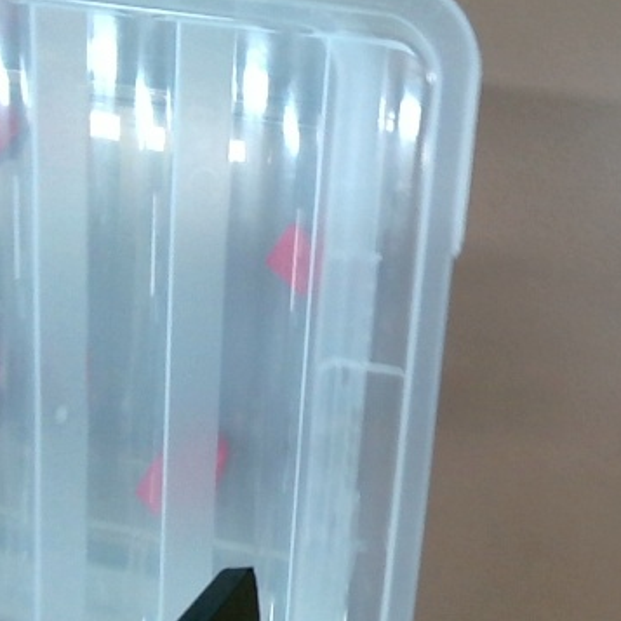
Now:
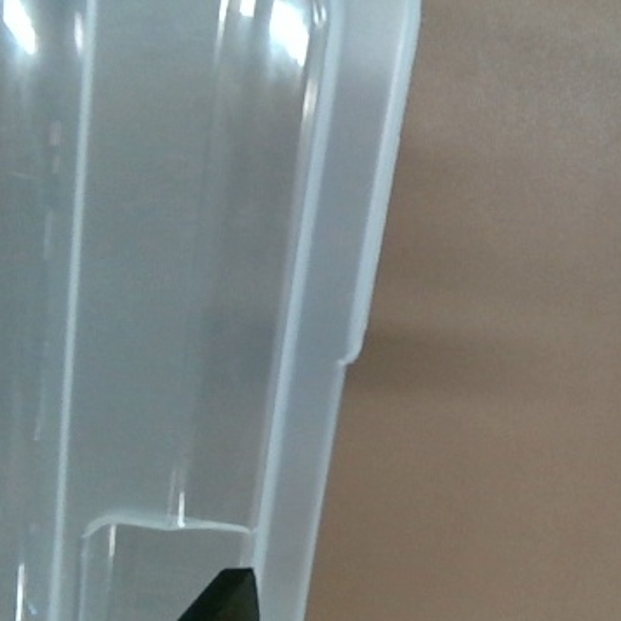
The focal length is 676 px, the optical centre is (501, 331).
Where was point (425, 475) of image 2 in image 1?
out of view
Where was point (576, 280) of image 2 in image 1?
out of view
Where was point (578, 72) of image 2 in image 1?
out of view
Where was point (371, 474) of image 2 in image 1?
out of view
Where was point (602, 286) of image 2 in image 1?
out of view
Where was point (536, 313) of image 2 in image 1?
out of view
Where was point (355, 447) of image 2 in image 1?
out of view
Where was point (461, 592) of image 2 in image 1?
out of view
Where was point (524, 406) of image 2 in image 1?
out of view
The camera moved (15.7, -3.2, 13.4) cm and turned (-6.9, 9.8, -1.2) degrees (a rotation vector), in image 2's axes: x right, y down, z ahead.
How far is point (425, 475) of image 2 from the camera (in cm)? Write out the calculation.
In image 1: out of view, so can't triangulate
Depth by eye ~ 35.2 cm
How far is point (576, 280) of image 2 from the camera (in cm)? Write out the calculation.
In image 1: out of view, so can't triangulate
Depth by eye ~ 32.8 cm
